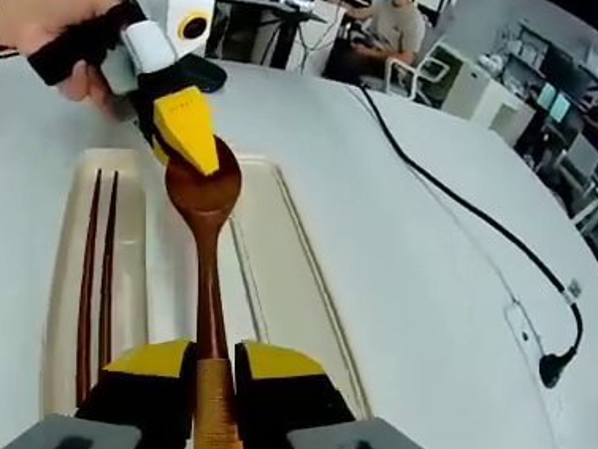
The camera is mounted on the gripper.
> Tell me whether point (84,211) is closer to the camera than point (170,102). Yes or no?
No
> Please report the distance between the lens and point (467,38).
3.750 m
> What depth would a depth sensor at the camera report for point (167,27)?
0.203 m
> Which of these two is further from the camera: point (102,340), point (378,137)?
Point (378,137)
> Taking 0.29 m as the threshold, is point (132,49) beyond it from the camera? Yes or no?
No
